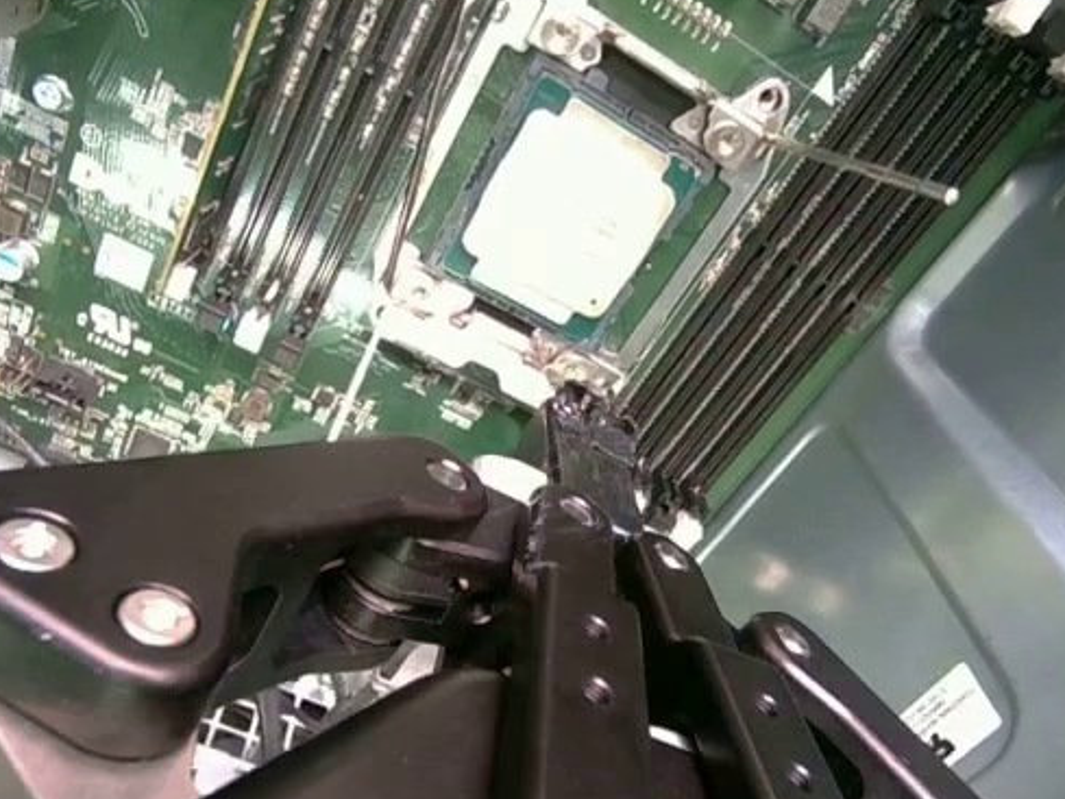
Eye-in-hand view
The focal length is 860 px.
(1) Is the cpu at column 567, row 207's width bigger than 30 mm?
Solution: yes
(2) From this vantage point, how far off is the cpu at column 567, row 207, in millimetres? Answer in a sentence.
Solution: The depth is 210 mm.
